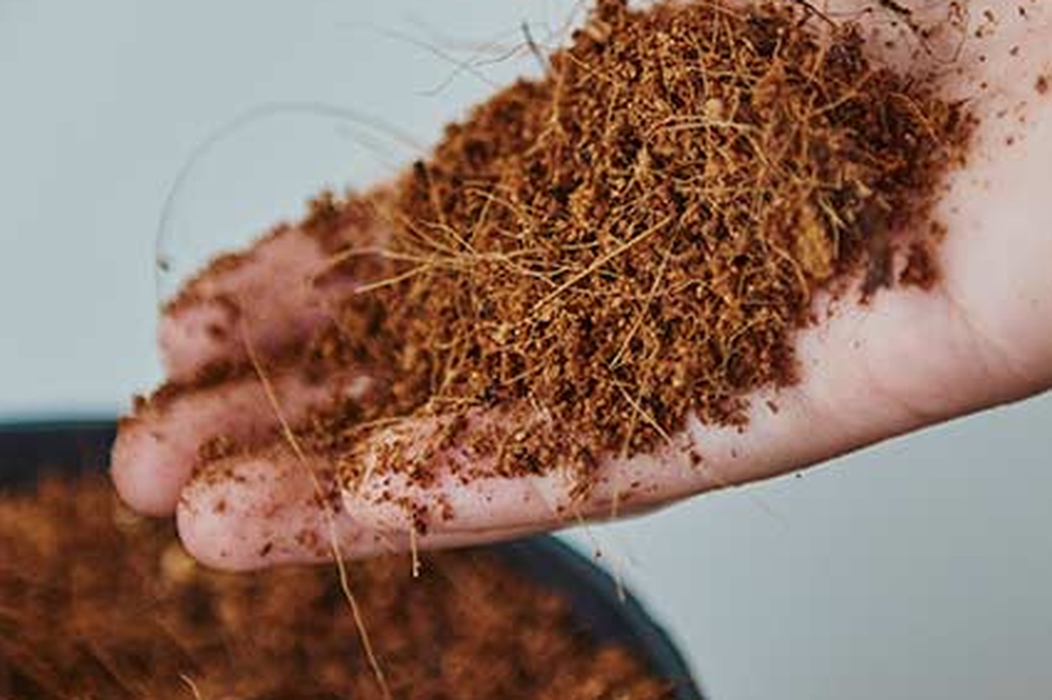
Before the grasp: does the clump of coco coir near (x=634, y=228) fit within a 1 in grip aperture?
nope

